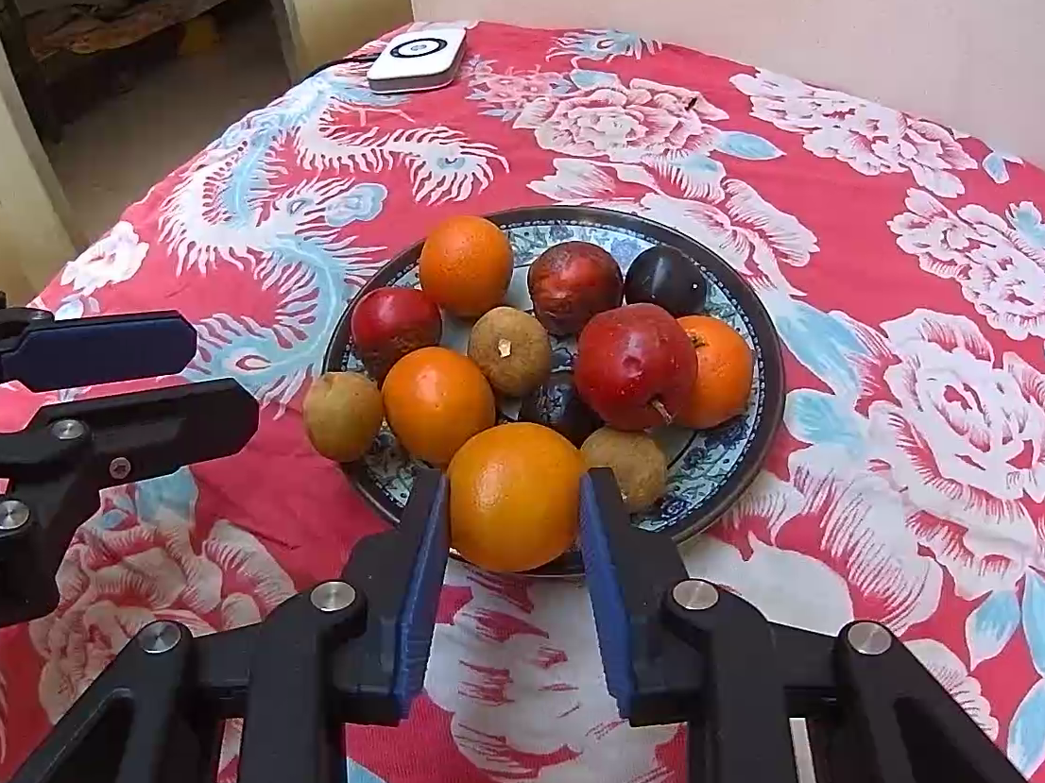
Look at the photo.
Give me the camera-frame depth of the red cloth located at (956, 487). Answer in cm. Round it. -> Estimated at 15 cm.
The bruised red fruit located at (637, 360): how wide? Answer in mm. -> Close to 31 mm.
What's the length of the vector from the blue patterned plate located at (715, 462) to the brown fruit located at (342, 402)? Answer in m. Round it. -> It's about 0.11 m.
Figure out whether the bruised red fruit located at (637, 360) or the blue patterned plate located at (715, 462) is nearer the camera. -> The bruised red fruit is closer.
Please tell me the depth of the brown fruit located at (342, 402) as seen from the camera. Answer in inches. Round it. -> Roughly 6 in.
